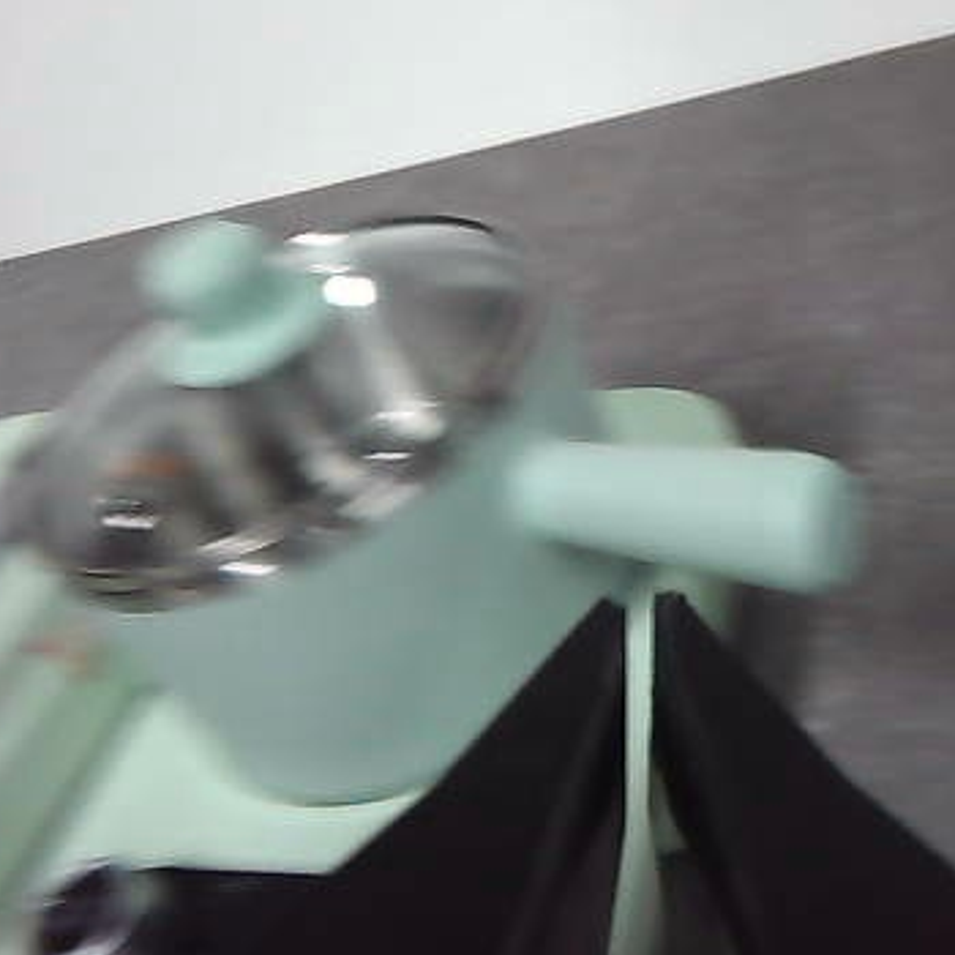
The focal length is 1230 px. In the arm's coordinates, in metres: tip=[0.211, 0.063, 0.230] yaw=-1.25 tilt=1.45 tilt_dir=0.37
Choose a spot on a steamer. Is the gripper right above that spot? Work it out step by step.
Steamer: at (315, 514)
Spot straight below the gripper: below the image
Gap right in the image ≈ -0.102 m
Gap up in the image ≈ 0.138 m
Image right, in the arm's axes = (cos(yaw), sin(yaw)) = (cos(-1.25), sin(-1.25)) = (0.315, -0.949)
Image up, in the arm's axes = (-sin(yaw), cos(yaw)) = (0.949, 0.315)
Move = gap right × image right + gap up × image up = -0.102 × (0.315, -0.949) + 0.138 × (0.949, 0.315) = (0.099, 0.140) m
New position = tip + move = (0.211, 0.063) + (0.099, 0.140) = (0.310, 0.203) m
Length of the move = √(0.099² + 0.140²) = 0.171 m
Lined up (within 0.02 m)? 0.171 ≥ 0.02, so no
